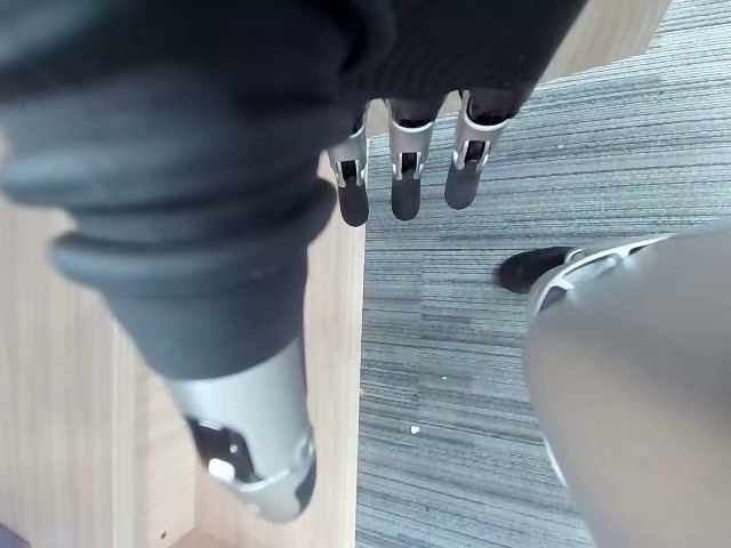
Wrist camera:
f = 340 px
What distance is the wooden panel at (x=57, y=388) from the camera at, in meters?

0.27

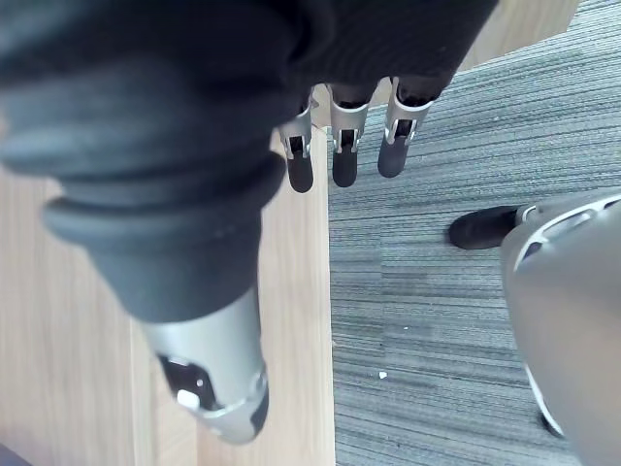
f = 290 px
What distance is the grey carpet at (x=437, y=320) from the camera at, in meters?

0.57

